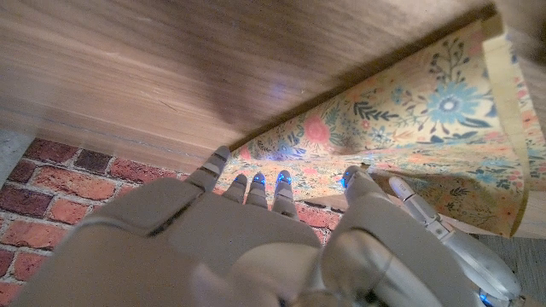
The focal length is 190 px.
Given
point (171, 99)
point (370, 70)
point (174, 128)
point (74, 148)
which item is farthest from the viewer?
point (74, 148)

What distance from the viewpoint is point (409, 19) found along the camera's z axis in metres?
0.09

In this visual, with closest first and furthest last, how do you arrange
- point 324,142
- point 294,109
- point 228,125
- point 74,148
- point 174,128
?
1. point 324,142
2. point 294,109
3. point 228,125
4. point 174,128
5. point 74,148

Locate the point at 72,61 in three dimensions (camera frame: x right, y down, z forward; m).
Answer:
(-0.180, -0.080, 0.167)

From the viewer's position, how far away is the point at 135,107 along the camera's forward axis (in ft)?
0.76

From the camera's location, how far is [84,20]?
12.2 cm

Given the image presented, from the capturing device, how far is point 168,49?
0.13 m

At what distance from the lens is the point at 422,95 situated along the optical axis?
89 mm

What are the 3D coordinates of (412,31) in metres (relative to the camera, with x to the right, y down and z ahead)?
(0.064, -0.056, 0.090)

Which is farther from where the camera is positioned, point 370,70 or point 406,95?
point 370,70

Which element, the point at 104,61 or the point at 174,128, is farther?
the point at 174,128

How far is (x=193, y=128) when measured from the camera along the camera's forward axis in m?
0.25

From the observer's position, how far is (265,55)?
119 millimetres

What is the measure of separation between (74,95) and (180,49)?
207 mm

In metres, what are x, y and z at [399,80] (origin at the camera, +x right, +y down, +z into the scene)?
(0.062, -0.037, 0.096)

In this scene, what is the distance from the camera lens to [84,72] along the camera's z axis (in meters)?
0.18

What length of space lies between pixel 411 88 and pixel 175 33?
137 mm

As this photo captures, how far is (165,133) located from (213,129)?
0.343 ft

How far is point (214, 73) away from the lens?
0.475 feet

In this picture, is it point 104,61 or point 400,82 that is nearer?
point 400,82

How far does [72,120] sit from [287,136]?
397 millimetres

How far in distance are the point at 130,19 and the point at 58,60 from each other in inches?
4.68

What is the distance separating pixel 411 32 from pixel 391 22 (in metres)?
0.01
